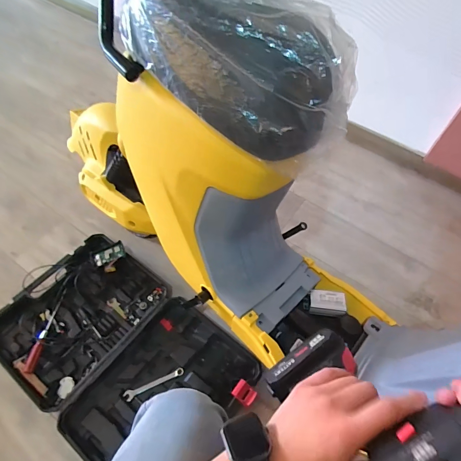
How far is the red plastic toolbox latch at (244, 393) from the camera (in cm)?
79.9
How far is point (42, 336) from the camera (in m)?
0.859
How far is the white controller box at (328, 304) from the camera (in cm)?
76.4
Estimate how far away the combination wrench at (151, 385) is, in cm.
83.7
